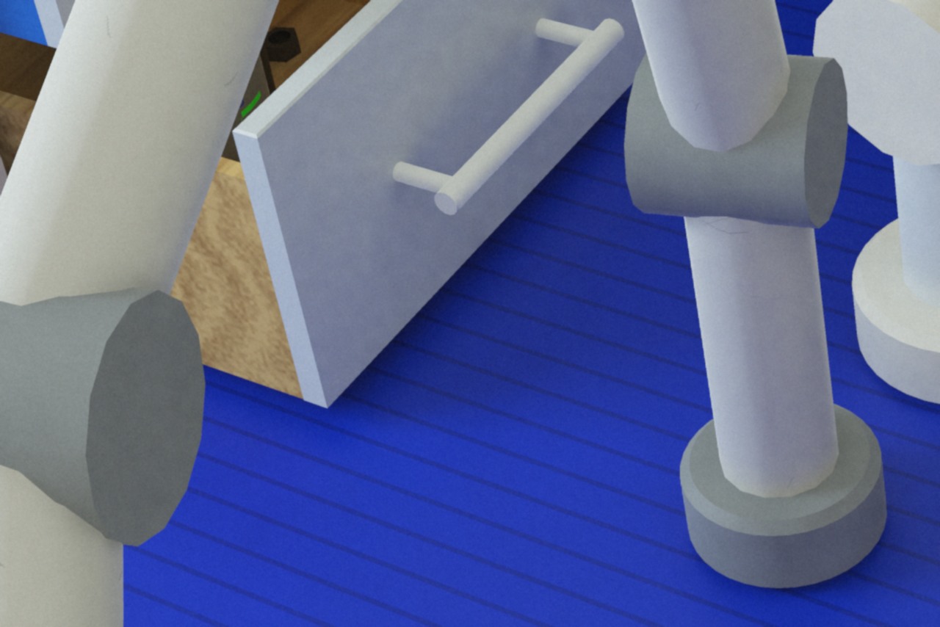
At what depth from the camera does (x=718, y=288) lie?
1.018 metres

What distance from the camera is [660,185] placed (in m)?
0.985

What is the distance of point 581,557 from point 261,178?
0.188 m

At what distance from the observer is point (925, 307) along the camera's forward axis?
1142 millimetres

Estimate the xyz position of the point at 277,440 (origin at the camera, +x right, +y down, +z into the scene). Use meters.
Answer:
(-0.078, 0.051, 1.197)

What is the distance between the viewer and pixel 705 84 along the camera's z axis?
944 mm

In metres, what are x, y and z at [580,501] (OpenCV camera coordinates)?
(0.043, 0.073, 1.142)

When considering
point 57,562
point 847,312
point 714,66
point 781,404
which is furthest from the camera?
point 847,312

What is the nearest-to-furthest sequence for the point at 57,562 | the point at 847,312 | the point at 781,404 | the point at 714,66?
the point at 57,562 → the point at 714,66 → the point at 781,404 → the point at 847,312

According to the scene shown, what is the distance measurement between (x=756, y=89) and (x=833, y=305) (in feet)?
0.882

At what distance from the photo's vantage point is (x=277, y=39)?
138.5 cm

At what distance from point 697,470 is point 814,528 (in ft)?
0.172

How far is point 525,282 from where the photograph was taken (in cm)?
124.9

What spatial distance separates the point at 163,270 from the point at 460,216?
1.889 ft

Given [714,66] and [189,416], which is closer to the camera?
[189,416]

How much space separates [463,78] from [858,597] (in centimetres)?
27.7

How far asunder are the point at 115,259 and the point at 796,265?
40.9cm

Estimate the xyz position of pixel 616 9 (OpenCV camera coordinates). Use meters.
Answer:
(0.064, -0.133, 1.293)

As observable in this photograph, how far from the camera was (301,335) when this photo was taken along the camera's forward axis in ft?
3.822

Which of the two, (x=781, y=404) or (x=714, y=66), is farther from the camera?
(x=781, y=404)

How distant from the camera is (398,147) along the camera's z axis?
117.9cm

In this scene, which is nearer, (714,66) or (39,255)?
(39,255)

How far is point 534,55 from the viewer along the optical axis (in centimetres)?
124.6
